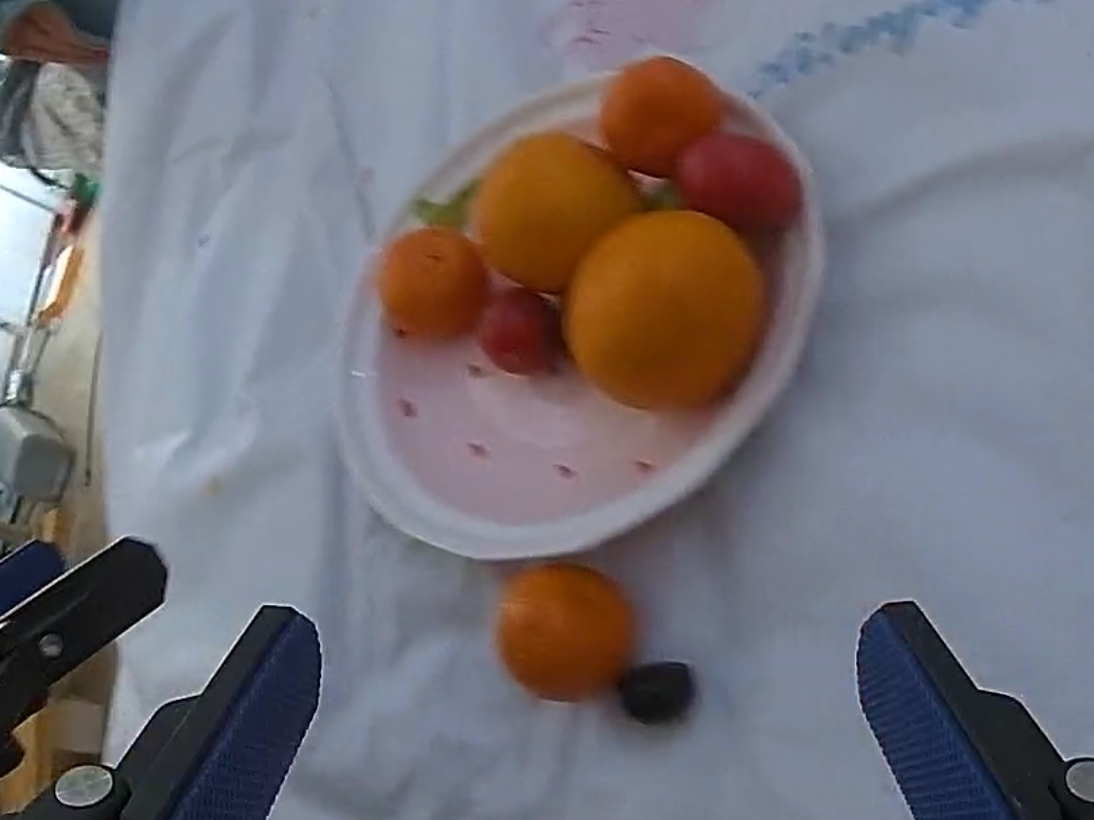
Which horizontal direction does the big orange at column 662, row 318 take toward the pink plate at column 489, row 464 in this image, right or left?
Left.
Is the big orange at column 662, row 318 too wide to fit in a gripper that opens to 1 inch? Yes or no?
Yes.
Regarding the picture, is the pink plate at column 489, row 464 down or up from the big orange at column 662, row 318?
Down.
